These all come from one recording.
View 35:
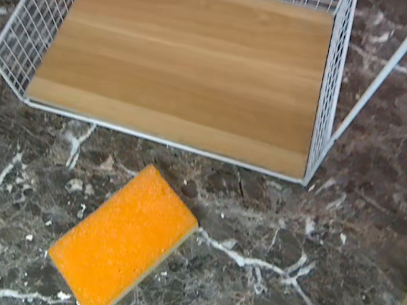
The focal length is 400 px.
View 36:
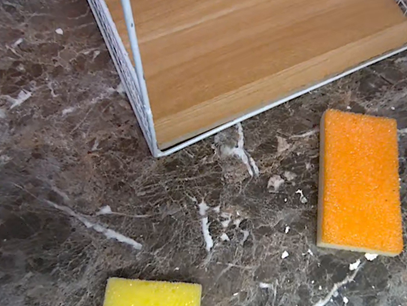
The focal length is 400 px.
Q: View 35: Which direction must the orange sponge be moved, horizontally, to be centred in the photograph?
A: Right
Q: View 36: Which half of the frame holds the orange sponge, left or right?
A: Right
